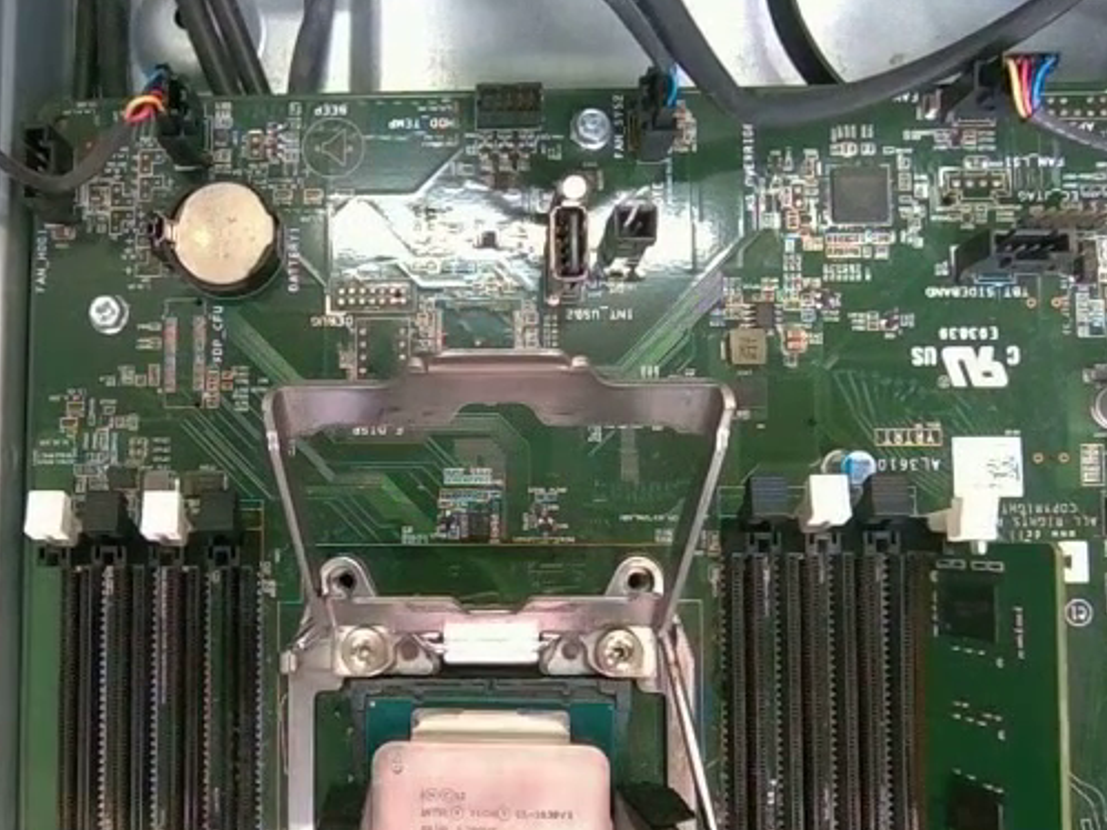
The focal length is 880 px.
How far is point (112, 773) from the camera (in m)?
0.166
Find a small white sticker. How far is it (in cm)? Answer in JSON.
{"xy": [986, 460], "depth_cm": 16.5}
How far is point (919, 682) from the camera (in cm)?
15.7
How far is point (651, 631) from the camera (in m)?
0.163
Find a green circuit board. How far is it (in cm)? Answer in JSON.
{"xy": [861, 333], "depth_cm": 16.8}
